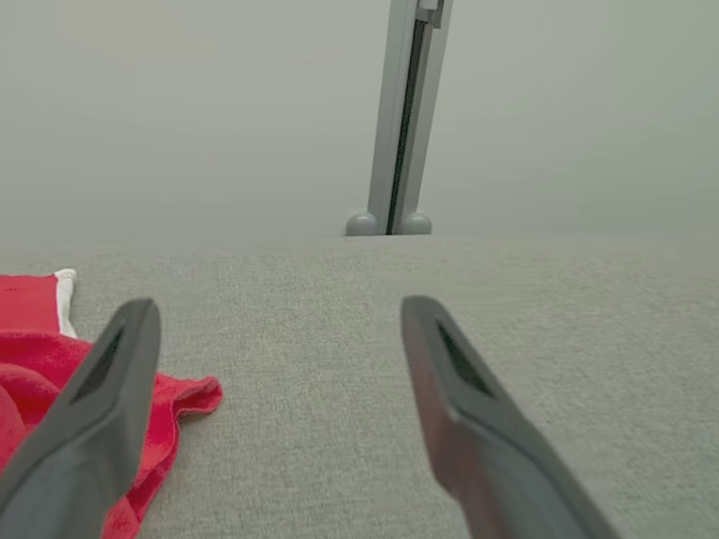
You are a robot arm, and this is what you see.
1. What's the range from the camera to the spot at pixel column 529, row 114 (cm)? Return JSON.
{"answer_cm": 76.5}
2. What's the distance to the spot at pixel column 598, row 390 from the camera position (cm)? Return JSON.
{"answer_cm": 30.2}
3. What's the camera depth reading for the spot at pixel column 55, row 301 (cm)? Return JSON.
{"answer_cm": 30.6}
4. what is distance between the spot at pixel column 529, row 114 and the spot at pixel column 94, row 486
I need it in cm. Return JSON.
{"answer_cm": 76.3}
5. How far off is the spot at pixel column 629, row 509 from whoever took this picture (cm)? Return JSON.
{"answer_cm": 24.1}
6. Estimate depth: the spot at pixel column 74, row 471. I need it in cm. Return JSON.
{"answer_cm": 7.0}
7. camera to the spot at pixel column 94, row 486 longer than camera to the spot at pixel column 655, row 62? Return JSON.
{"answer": false}
